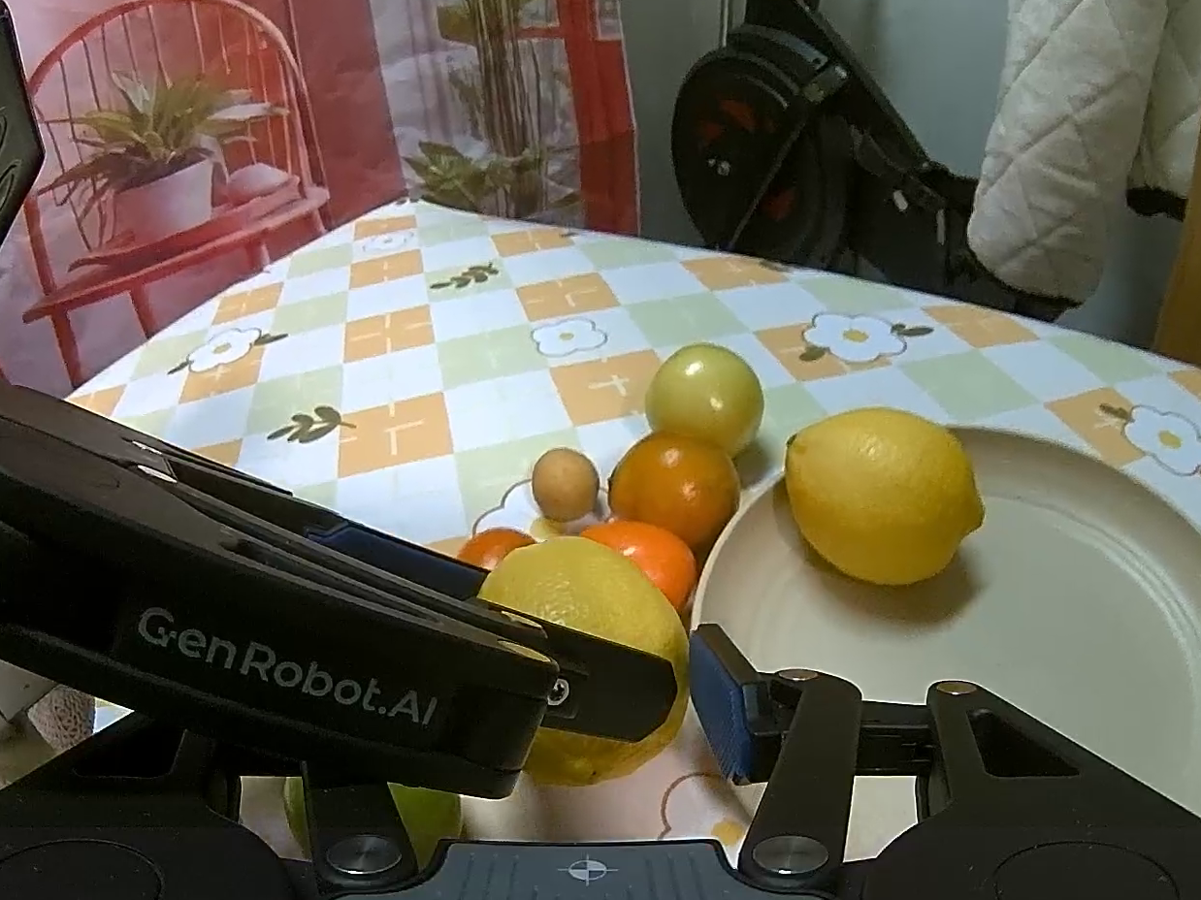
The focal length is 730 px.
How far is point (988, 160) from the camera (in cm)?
62.7
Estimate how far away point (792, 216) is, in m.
1.170
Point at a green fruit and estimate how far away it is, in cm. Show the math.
Pixel: (706, 393)
Edges: (653, 377), (763, 413)
Size in pixels = √((763 - 653)² + (413 - 377)²) = 116 px
True size ≈ 4.5 cm
Distance from the camera = focal length · true size / size in pixels = 730 · 4.5 / 116 = 28.3 cm
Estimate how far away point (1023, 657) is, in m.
0.191
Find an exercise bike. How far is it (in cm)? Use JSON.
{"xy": [793, 156], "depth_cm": 109.4}
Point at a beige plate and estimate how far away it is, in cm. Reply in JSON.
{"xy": [1088, 607], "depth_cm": 19.7}
